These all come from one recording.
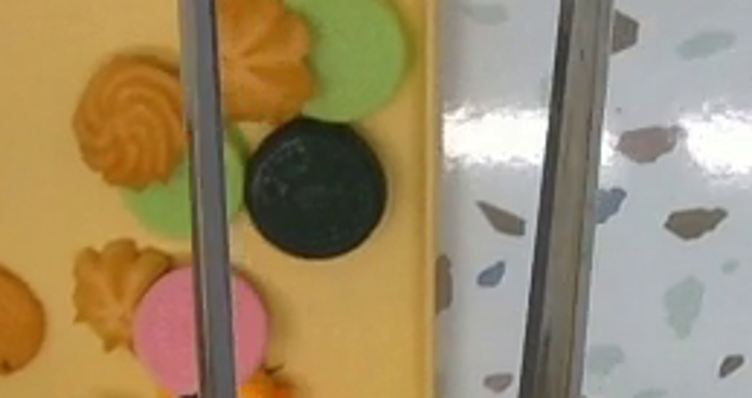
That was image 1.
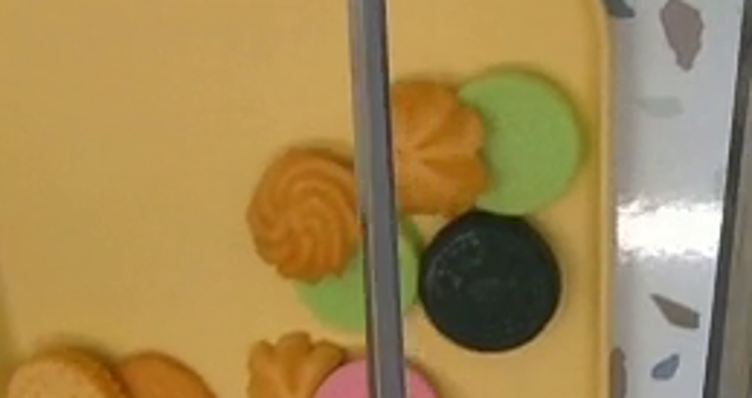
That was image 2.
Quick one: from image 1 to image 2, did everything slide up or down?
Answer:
Down
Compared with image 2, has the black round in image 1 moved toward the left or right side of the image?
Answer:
Left
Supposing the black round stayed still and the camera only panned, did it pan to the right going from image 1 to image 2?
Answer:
No
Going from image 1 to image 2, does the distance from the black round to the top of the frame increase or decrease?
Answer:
Increase
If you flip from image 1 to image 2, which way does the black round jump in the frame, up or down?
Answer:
Down
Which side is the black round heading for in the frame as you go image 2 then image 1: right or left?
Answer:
Left
